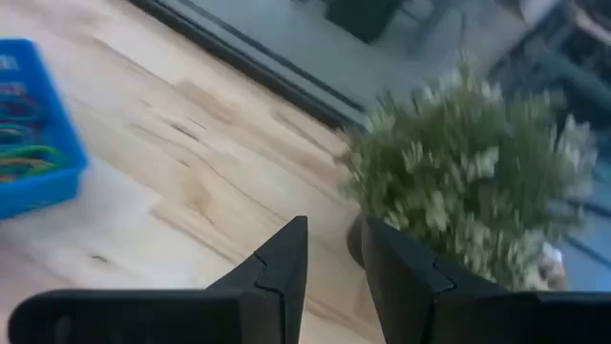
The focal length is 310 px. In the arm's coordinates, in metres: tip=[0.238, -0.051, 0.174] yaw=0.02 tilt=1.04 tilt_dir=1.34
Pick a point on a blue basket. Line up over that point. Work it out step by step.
Blue basket: pixel (32, 192)
Spot straight below the gripper: (225, 325)
Gap right in the image: about -0.163 m
Gap up in the image: about 0.076 m
Image right, in the arm's axes = (cos(yaw), sin(yaw)) = (cos(0.02), sin(0.02)) = (1.000, 0.020)
Image up, in the arm's axes = (-sin(yaw), cos(yaw)) = (-0.020, 1.000)
Move = gap right * image right + gap up * image up = -0.163 * (1.000, 0.020) + 0.076 * (-0.020, 1.000) = (-0.165, 0.073) m
Target = tip + move = (0.238, -0.051) + (-0.165, 0.073) = (0.073, 0.022) m
Distance to move = sqrt((-0.165)^2 + 0.073^2) = 0.180 m
Lined up before the move (within 0.02 m)? 0.180 >= 0.02, so no
